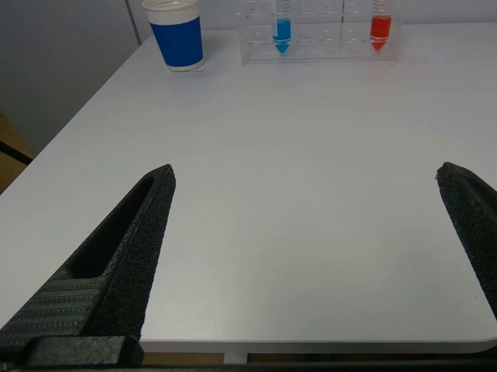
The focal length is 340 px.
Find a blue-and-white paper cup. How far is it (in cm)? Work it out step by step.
Location: (173, 29)
Edge pixels: (155, 36), (201, 32)
Size in pixels = √((201 - 155)² + (36 - 32)²) = 46 px
Actual size ≈ 6.4 cm
Depth = focal length · actual size / size in pixels = 340 · 6.4 / 46 = 47.3 cm
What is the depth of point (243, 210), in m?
0.288
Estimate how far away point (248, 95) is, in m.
0.436
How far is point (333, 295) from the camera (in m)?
0.226
